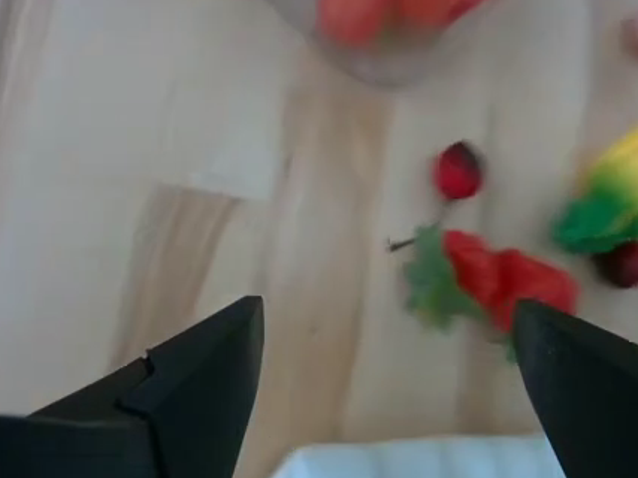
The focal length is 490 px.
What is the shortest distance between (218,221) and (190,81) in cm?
5.5

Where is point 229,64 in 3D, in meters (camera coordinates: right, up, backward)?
(-0.034, 0.068, -0.189)

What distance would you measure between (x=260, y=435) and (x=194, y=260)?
0.224ft

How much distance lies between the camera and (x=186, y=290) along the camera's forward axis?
0.585 ft

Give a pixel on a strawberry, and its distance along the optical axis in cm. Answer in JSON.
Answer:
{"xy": [510, 280], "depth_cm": 18.1}

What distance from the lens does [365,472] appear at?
0.503ft

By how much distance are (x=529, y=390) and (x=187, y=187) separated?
0.135 metres

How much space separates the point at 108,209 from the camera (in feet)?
0.578

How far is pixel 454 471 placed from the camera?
0.163m

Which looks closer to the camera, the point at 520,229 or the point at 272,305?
the point at 272,305

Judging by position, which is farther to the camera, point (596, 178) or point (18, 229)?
point (596, 178)

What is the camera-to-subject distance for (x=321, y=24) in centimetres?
19.6

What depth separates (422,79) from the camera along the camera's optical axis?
0.665 feet

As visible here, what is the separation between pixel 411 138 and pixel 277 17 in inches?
2.87

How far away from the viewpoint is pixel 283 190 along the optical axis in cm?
18.8

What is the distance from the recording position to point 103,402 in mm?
63

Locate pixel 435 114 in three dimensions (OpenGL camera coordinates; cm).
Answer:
(5.0, 5.3, -20.2)
